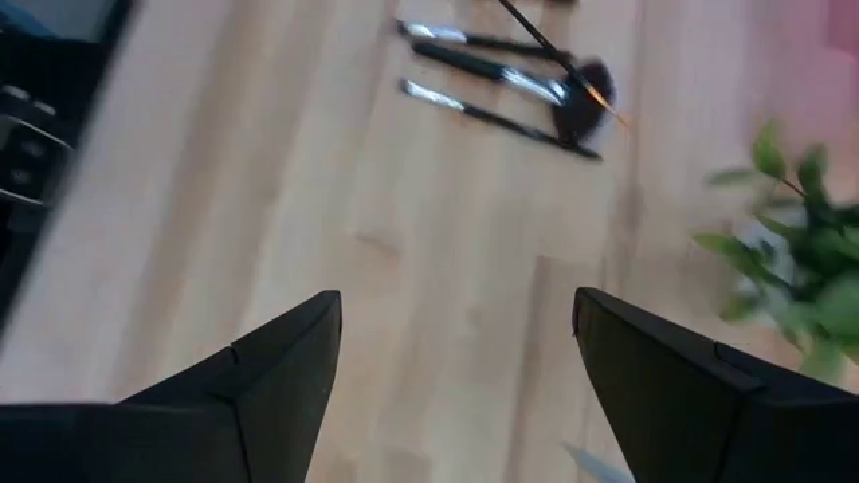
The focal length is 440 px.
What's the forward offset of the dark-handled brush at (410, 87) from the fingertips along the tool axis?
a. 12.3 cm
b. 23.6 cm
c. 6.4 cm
b
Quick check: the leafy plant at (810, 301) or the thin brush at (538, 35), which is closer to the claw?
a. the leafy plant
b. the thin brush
a
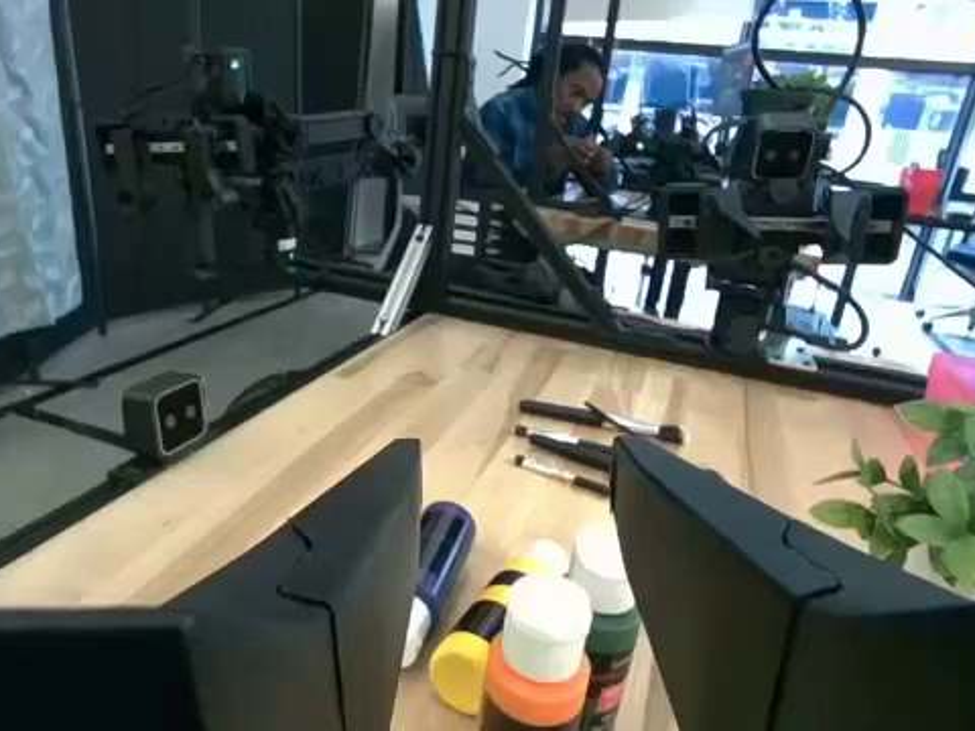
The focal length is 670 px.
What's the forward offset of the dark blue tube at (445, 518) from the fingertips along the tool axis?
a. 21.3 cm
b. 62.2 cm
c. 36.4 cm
a
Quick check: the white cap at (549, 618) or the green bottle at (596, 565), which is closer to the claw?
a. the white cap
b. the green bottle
a
